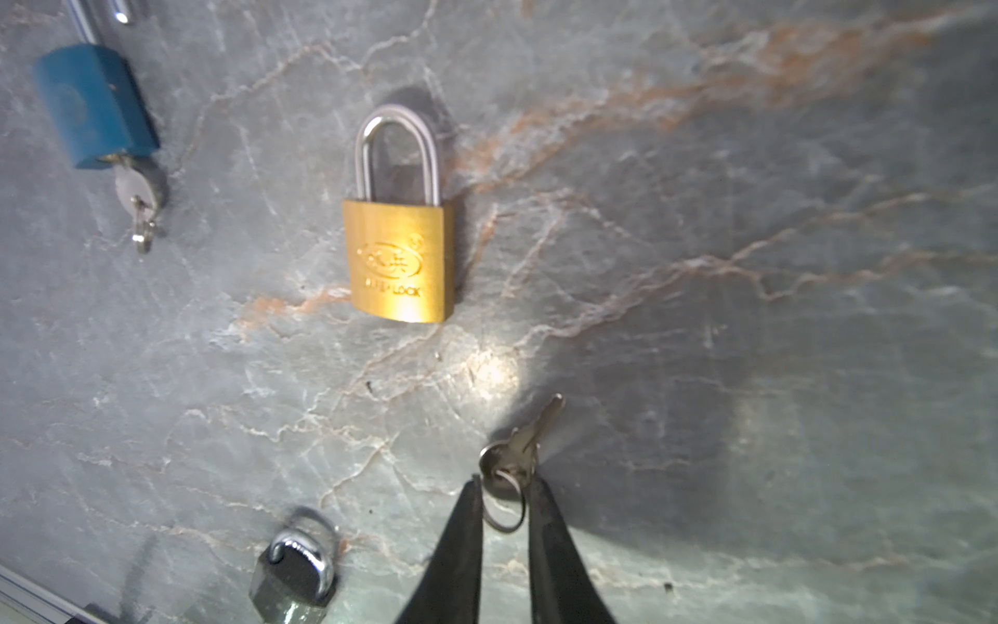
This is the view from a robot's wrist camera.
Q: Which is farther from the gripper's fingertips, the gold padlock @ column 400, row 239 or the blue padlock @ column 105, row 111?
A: blue padlock
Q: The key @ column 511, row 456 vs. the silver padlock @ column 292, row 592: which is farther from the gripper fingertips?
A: silver padlock
